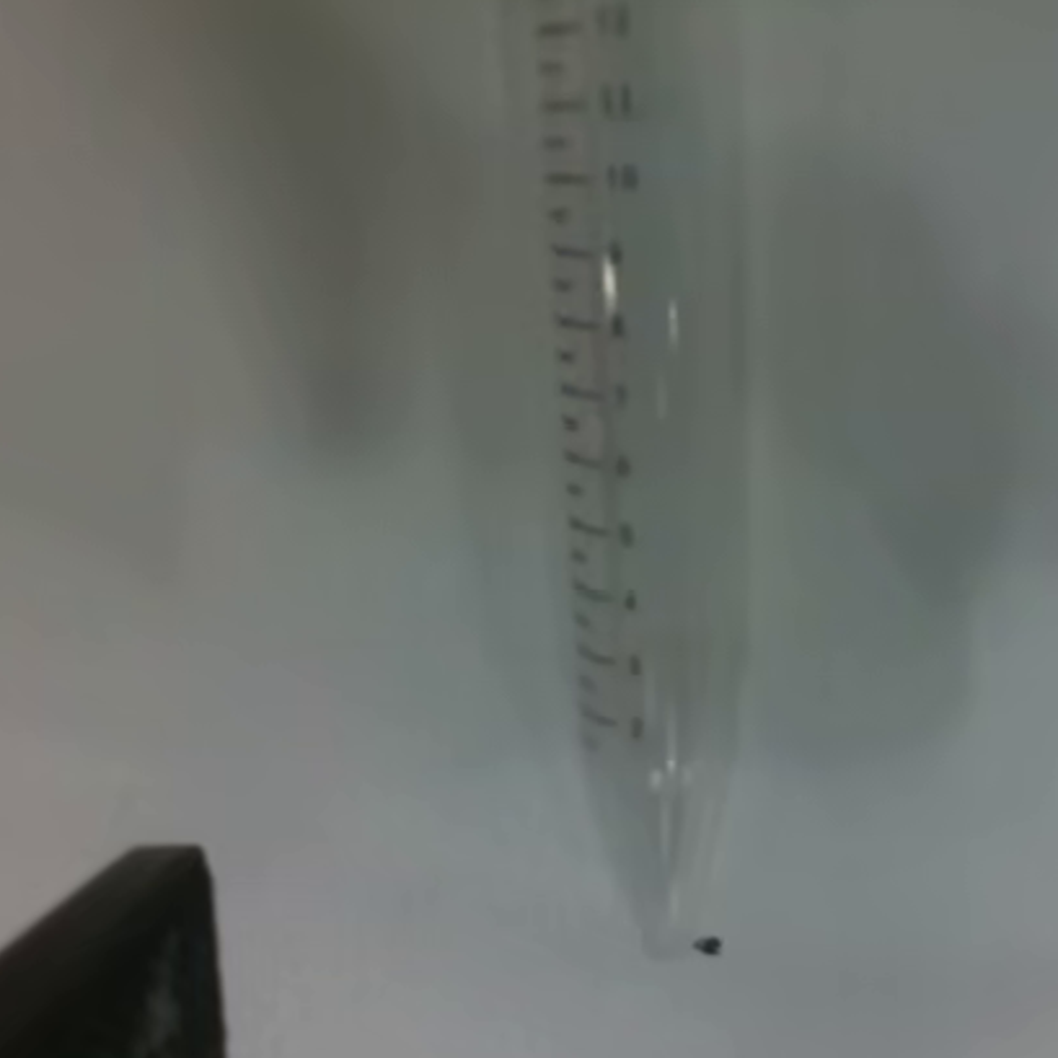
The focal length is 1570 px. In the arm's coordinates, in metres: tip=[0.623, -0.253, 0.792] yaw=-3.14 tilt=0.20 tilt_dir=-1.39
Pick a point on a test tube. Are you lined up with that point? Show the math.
Test tube: pixel (635, 451)
Where the gripper would land: (668, 736)
Offset right in the image: about -0.004 m
Offset up in the image: about 0.031 m
Image right, in the arm's axes = (cos(yaw), sin(yaw)) = (cos(-3.14), sin(-3.14)) = (-1.000, -0.002)
Image up, in the arm's axes = (-sin(yaw), cos(yaw)) = (0.002, -1.000)
Move = offset right * image right + offset up * image up = -0.004 * (-1.000, -0.002) + 0.031 * (0.002, -1.000) = (0.004, -0.031) m
Goal = tip + move = (0.623, -0.253) + (0.004, -0.031) = (0.627, -0.284) m
Length of the move = sqrt(0.004^2 + (-0.031)^2) = 0.031 m
Lined up (within 0.02 m)? 0.031 >= 0.02, so no
